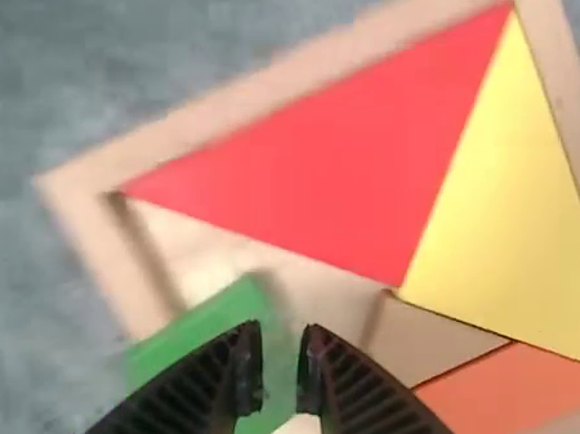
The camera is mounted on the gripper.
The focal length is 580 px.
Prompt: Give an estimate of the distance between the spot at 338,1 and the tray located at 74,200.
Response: 76 mm

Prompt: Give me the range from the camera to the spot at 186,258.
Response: 144 mm

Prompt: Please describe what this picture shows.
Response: A black gripper is positioned over a green piece at a wooden tangram-style puzzle, whose frame also holds red, yellow and orange pieces, on a grey surface.

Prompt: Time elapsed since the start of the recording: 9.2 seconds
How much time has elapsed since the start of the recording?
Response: The elapsed time is 9.2 seconds.

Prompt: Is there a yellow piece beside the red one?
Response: Yes, a yellow piece lies beside the red one.

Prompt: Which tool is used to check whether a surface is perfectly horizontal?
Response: A spirit level

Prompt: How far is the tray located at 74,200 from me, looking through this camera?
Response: 134 mm

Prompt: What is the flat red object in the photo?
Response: A triangular puzzle piece

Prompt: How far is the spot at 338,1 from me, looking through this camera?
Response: 139 mm

